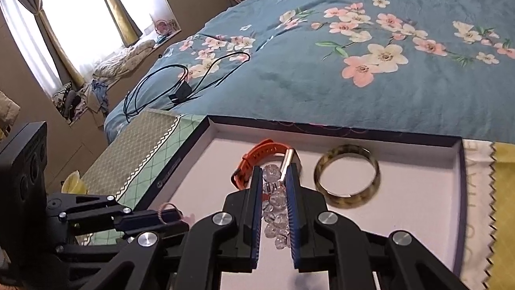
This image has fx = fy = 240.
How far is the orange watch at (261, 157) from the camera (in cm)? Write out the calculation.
True size ≈ 6.4 cm
Edges: (231, 181), (281, 143)
Size in the image = √((281 - 231)² + (181 - 143)²) = 63 px
Depth = focal length × true size / size in the image = 240 × 6.4 / 63 = 24.4 cm
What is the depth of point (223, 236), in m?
0.07
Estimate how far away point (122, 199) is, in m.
0.29
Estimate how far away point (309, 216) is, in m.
0.08
